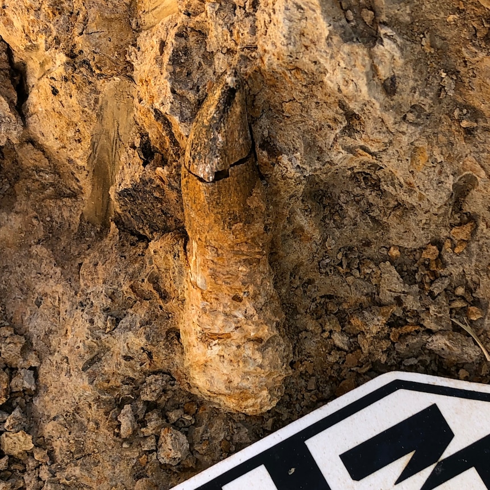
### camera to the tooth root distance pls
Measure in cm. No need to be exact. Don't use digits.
Fifteen centimetres.

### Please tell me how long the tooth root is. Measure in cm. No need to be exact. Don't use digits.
Seven centimetres.

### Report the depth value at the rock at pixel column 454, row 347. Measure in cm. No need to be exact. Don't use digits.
Sixteen centimetres.

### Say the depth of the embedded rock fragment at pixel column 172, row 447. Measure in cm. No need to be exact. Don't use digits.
Seventeen centimetres.

